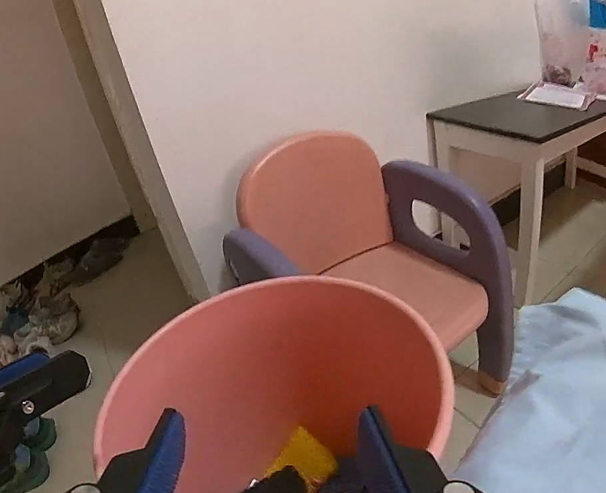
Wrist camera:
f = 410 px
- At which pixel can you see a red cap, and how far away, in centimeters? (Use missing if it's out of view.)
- missing
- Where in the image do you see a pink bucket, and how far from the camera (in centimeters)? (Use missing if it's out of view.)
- 278,328, 32.9 cm
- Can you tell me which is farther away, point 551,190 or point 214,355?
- Point 551,190.
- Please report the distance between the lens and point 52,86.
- 144.1 cm.
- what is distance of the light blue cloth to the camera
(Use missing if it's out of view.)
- 19.9 cm.
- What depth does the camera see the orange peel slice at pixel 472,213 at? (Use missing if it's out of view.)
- missing
